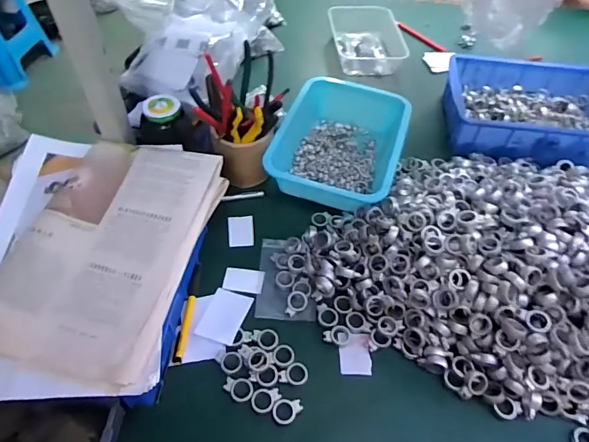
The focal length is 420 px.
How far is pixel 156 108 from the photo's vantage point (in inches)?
22.11

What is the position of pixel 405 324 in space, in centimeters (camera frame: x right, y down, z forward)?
(14.0, 13.0, 54.3)

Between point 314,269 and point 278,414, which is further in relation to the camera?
point 314,269

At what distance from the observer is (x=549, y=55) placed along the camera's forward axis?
1.049 metres

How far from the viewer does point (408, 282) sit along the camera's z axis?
552 millimetres

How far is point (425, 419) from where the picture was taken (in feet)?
1.604

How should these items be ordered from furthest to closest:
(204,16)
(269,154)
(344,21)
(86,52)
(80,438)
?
1. (344,21)
2. (204,16)
3. (269,154)
4. (86,52)
5. (80,438)

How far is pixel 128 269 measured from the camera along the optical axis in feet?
1.550

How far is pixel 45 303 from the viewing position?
18.05 inches

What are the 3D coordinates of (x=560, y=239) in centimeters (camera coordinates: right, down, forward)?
(32.7, 2.2, 53.0)

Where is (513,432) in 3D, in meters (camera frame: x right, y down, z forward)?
(0.242, 0.233, 0.483)

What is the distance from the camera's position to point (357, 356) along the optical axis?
53.3cm

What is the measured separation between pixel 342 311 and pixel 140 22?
2.214 feet

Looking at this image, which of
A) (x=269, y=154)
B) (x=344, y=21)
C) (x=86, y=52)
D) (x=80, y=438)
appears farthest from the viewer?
(x=344, y=21)

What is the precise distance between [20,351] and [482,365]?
0.515 m

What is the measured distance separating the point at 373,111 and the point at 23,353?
659 millimetres

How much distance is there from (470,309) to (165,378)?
377mm

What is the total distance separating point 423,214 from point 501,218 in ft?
0.321

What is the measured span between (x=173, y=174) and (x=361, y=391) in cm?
34.6

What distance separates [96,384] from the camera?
1.335 feet

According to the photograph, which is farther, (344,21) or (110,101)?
(344,21)

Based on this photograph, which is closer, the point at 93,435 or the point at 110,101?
the point at 93,435

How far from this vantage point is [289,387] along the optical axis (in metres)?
0.505
